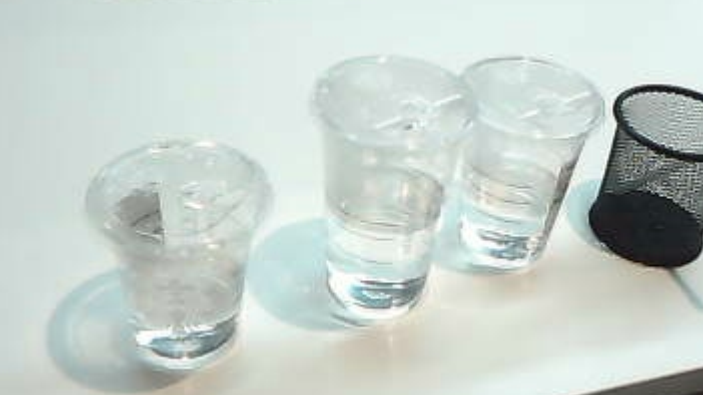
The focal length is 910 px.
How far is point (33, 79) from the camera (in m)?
0.752
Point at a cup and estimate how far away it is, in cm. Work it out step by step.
Position in the image: (179, 207)
Endpoints: (157, 143), (230, 341)
Apparent size = √((230 − 157)² + (341 − 143)²) = 211 px
Actual size ≈ 12.2 cm
Depth = focal length × actual size / apparent size = 910 × 12.2 / 211 = 52.6 cm
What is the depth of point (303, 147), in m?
0.715
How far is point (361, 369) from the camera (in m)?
0.540
